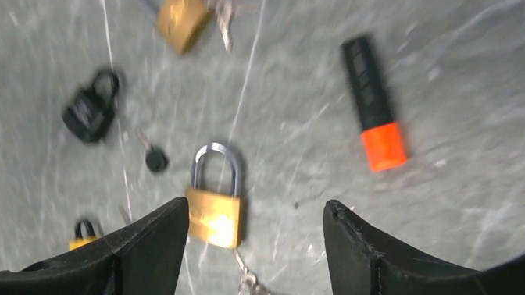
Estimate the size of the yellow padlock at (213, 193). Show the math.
Real size: about 10.1 cm
Edge pixels: (210, 242), (218, 143)
Size in pixels = sqrt((218 - 210)^2 + (242 - 143)^2) = 99 px
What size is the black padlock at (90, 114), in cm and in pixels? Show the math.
Real size: about 8.7 cm
Edge pixels: (76, 136), (117, 75)
Size in pixels = sqrt((117 - 76)^2 + (136 - 75)^2) = 73 px
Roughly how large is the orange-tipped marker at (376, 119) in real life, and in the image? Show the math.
Real size: about 10.4 cm
Edge pixels: (354, 38), (390, 168)
Size in pixels = sqrt((390 - 354)^2 + (168 - 38)^2) = 135 px
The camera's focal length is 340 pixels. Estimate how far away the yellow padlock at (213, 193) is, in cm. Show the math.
Depth = focal length * real size / size in pixels = 340 * 10.1 / 99 = 34.7 cm
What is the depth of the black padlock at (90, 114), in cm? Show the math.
Depth = focal length * real size / size in pixels = 340 * 8.7 / 73 = 40.5 cm
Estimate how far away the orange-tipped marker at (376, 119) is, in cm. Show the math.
Depth = focal length * real size / size in pixels = 340 * 10.4 / 135 = 26.2 cm
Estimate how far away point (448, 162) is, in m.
0.255
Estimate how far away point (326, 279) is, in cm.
31.1
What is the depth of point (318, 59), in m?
0.288
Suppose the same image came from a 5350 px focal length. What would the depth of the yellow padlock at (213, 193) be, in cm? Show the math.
Depth = focal length * real size / size in pixels = 5350 * 10.1 / 99 = 545.8 cm
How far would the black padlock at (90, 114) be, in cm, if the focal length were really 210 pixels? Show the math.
Depth = focal length * real size / size in pixels = 210 * 8.7 / 73 = 25.0 cm
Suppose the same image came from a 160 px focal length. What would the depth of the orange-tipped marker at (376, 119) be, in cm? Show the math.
Depth = focal length * real size / size in pixels = 160 * 10.4 / 135 = 12.3 cm
